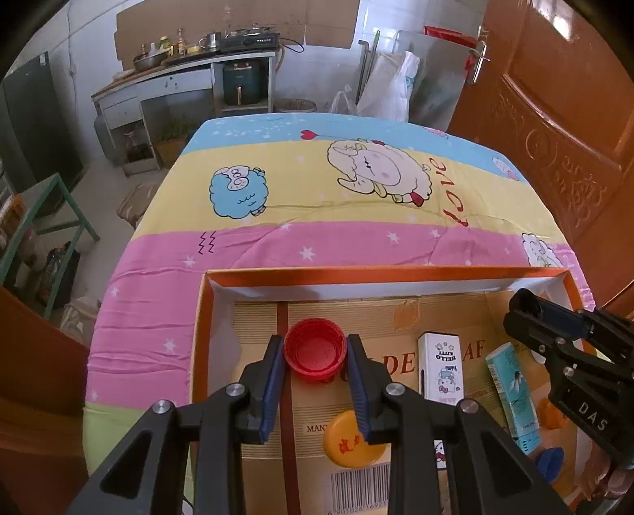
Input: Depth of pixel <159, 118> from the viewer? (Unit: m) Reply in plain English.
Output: The camera sees pixel <159, 118> at a depth of 1.255 m.
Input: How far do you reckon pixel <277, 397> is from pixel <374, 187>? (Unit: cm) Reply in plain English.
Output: The distance of pixel <277, 397> from pixel <374, 187> is about 19.0 cm.
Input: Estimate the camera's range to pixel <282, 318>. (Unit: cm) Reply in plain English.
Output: The camera is separated from pixel <282, 318> by 13.5 cm.
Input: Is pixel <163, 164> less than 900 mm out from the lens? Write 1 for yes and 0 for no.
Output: 0
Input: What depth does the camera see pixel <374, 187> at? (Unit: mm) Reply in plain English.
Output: Seen from the camera, pixel <374, 187> lies at a depth of 216 mm.
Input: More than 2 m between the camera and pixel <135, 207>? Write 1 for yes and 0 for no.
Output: 0
